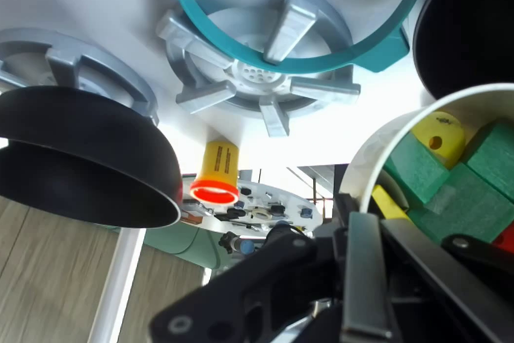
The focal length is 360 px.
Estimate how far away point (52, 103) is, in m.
0.235
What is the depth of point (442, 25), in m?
0.213
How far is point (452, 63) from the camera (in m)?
0.235
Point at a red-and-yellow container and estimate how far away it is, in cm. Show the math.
Position in the image: (212, 187)
Opposite edges: (214, 141), (214, 203)
Span in the image = 203 - 141 = 62 px
True span ≈ 6.8 cm
Distance from the camera = focal length × true span / span in the image = 360 × 6.8 / 62 = 39.5 cm
